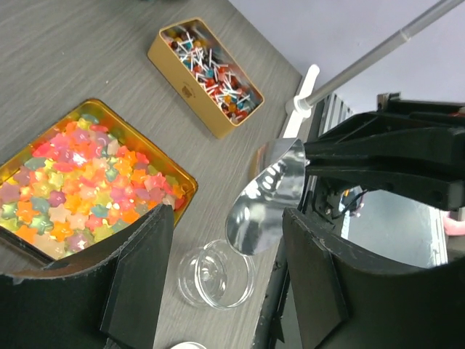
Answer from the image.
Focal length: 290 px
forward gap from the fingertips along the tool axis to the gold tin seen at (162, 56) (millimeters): 351
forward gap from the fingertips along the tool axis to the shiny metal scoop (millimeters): 40
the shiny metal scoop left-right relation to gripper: right
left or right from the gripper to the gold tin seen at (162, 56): left
